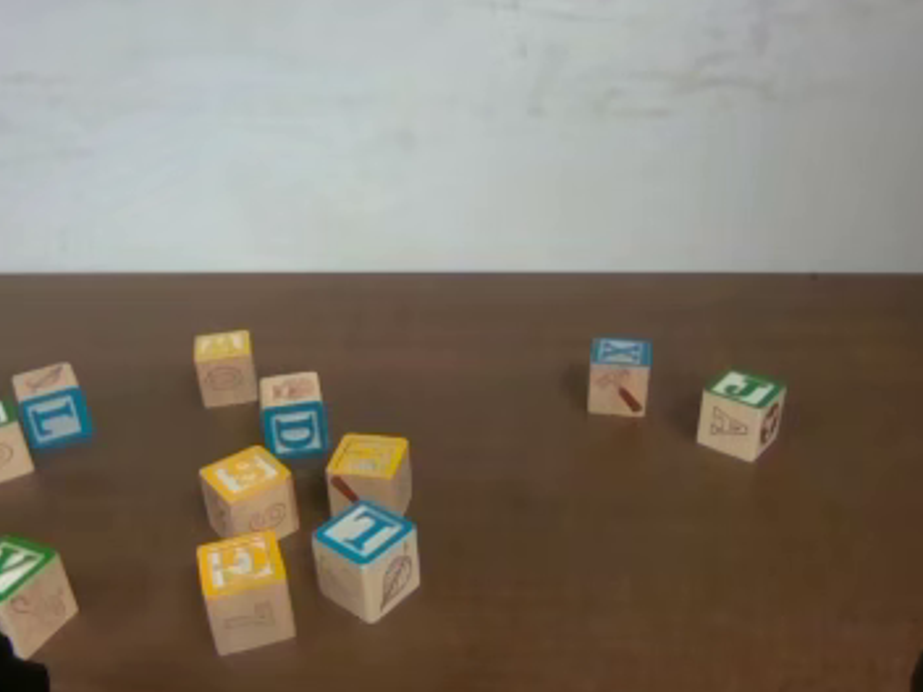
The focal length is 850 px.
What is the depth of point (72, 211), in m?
0.635
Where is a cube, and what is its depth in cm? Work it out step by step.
Pixel: (365, 541)
Edge pixels: (327, 593), (410, 521)
Size in pixels = sqrt((410 - 327)**2 + (593 - 521)**2) = 110 px
Real size ~ 4.4 cm
Distance from the camera = focal length * real size / size in pixels = 850 * 4.4 / 110 = 34.0 cm
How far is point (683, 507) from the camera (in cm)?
38.6
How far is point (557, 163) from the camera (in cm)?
58.6
